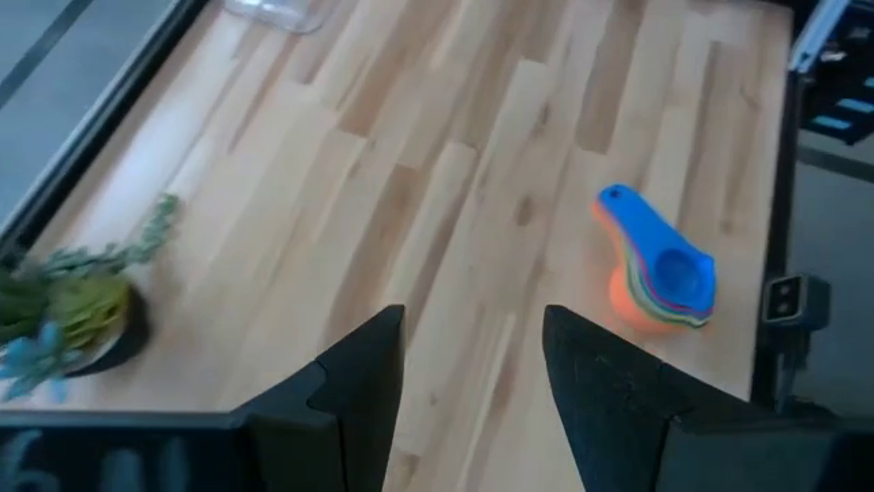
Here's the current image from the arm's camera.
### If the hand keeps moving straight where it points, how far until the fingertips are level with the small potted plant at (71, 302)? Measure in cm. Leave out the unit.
22.2

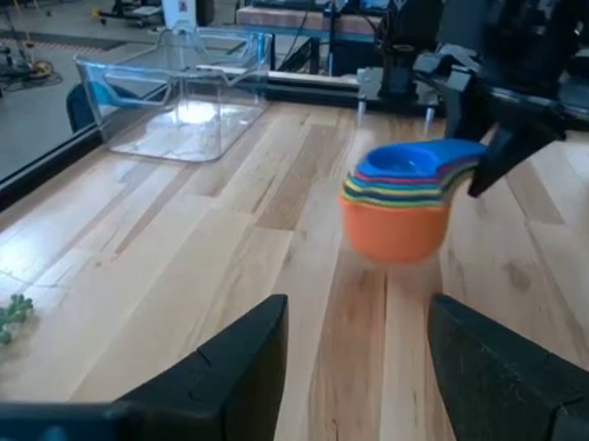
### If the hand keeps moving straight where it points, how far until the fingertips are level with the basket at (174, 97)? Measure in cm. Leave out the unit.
41.1

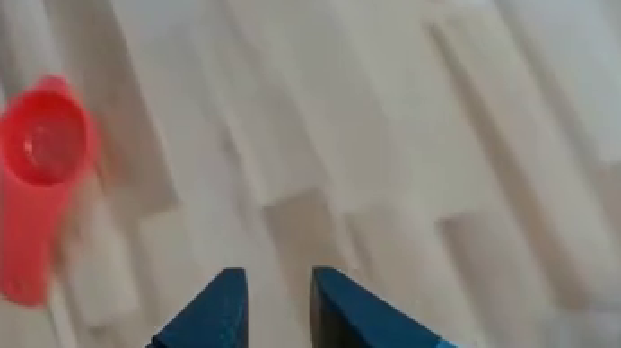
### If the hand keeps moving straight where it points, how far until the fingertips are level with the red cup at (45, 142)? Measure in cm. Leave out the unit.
25.6

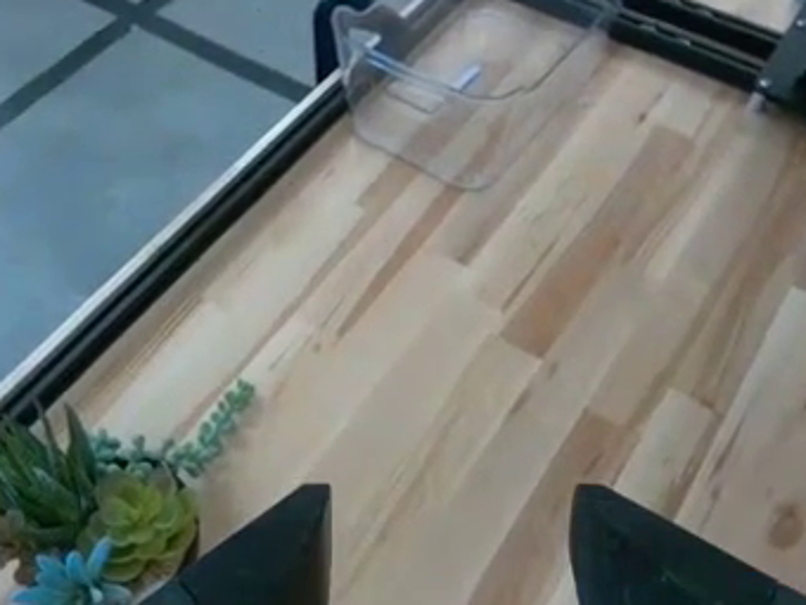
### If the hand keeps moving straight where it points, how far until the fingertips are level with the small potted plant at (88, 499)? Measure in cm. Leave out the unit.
28.1

